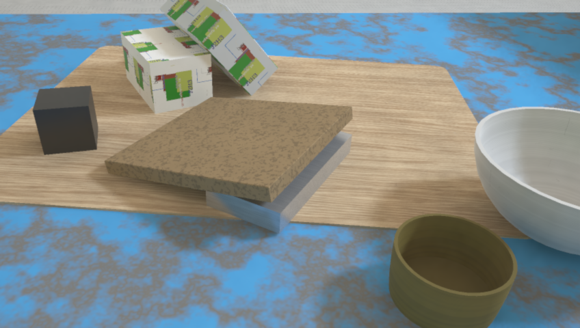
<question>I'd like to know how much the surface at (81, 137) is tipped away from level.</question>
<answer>90 deg.</answer>
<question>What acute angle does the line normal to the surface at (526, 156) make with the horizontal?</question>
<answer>38 deg.</answer>
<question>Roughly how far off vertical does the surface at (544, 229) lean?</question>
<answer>28 deg.</answer>
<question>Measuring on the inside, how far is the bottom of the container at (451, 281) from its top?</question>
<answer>0.03 m.</answer>
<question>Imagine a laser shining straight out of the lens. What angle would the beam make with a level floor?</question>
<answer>32 deg.</answer>
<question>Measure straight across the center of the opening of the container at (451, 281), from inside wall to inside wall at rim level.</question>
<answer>0.06 m.</answer>
